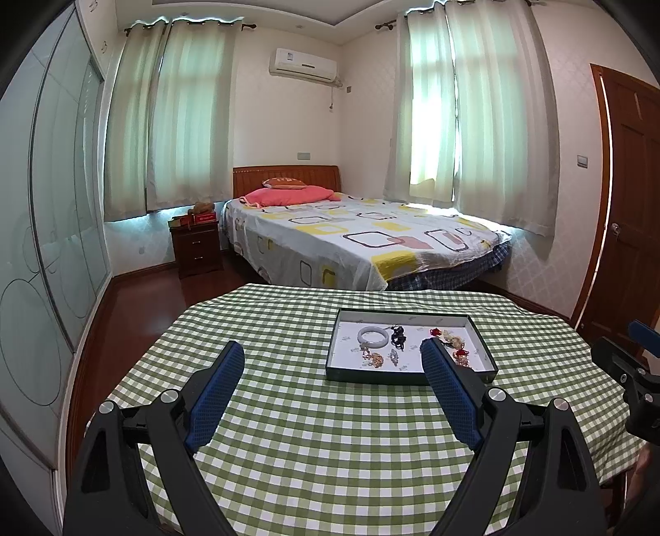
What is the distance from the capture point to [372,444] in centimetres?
30.5

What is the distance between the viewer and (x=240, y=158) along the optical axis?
2346mm

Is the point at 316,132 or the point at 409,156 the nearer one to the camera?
the point at 409,156

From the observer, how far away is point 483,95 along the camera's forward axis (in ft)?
4.38

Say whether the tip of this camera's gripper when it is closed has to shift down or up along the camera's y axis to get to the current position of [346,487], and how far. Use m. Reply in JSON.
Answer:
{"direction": "down", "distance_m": 0.235}

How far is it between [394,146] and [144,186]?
2.41m

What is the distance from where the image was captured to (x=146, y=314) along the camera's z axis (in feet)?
4.79

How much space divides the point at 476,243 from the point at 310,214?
1093 mm

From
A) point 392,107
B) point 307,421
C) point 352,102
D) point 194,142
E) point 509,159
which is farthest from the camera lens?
point 352,102

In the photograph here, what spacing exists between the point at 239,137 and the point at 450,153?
207.3 centimetres

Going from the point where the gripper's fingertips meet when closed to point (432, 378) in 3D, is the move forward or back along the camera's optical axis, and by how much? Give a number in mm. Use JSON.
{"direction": "back", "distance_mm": 31}

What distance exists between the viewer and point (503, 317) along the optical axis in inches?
23.92

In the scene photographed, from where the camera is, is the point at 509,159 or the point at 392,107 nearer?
the point at 509,159

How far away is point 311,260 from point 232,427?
0.85 meters

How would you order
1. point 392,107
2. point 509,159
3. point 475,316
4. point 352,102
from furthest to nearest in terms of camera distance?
point 352,102 → point 392,107 → point 509,159 → point 475,316

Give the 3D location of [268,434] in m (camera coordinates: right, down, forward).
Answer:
(-0.097, 0.236, 0.314)

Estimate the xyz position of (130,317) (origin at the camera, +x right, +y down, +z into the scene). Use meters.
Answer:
(-1.481, 0.303, 1.392)

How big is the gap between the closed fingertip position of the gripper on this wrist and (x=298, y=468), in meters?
0.27

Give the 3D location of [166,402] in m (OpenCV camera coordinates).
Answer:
(-0.057, 0.043, 0.064)

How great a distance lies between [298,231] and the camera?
3.906 ft

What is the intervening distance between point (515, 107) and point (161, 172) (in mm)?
2989

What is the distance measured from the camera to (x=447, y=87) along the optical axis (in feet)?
5.01

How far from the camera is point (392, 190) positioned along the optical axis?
2.36m

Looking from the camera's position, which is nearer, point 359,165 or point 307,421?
point 307,421

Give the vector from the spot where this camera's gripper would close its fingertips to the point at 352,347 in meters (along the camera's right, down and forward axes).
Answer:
(0.039, 0.115, 0.386)

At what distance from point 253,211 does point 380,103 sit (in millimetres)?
1810

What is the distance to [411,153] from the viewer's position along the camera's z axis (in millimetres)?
2074
